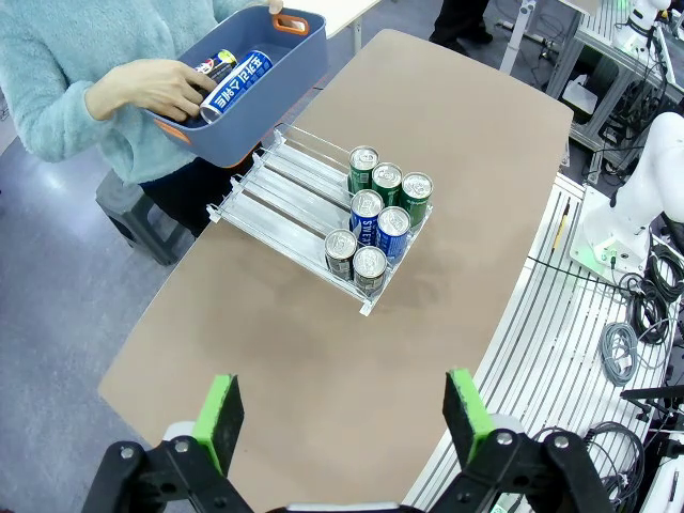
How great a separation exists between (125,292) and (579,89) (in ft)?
8.668

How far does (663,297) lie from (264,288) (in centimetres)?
101.9

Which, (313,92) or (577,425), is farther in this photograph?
(313,92)

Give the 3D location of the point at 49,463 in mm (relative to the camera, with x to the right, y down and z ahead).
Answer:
(-1479, 1023, 1317)

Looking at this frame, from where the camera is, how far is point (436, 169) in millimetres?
794

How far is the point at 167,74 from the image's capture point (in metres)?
0.472

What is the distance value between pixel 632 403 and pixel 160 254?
183.5 cm

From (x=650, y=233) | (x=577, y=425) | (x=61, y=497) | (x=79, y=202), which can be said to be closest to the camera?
(x=577, y=425)

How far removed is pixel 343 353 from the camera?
0.662m

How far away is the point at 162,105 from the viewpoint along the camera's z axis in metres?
0.494

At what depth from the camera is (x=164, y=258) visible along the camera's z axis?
1648 millimetres

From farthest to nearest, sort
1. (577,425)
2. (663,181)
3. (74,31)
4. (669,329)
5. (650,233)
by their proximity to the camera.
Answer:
(650,233) > (669,329) > (577,425) > (663,181) > (74,31)

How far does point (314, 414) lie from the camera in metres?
0.624

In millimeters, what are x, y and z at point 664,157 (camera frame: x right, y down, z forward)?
(571, -182, 497)

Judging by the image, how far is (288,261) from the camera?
28.67 inches

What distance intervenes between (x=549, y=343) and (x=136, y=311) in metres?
1.679

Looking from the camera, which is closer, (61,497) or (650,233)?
(650,233)

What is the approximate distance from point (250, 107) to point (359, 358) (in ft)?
1.473

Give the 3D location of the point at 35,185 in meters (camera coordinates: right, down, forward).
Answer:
(-2.065, -0.498, 1.951)

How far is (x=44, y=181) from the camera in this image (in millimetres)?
1959

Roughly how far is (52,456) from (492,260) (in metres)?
2.095

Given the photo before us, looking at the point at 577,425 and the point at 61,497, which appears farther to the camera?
the point at 61,497

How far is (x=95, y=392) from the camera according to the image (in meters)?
1.473
